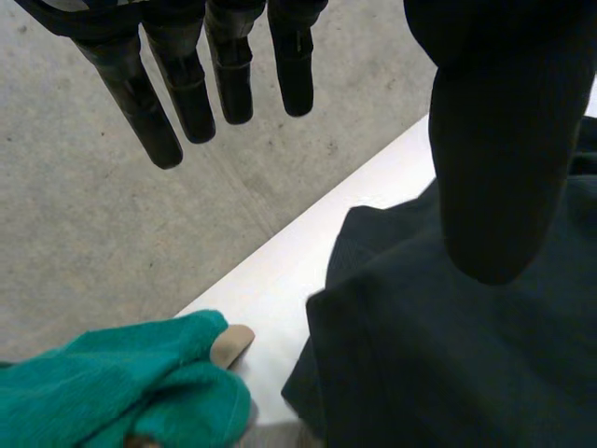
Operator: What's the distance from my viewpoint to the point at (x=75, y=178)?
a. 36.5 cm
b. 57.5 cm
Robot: b
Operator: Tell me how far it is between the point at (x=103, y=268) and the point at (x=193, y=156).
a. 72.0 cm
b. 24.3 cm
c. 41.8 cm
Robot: b
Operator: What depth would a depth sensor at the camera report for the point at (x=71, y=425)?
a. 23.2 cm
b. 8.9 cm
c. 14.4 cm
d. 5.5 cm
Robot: a
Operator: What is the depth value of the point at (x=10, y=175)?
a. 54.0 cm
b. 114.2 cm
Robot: a
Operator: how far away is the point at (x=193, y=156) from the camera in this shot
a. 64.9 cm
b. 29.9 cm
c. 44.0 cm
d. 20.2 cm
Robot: a
